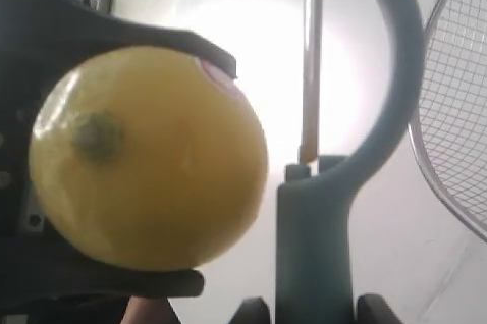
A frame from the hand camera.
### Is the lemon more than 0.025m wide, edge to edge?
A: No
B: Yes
B

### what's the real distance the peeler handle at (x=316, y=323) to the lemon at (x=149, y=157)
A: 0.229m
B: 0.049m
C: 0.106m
B

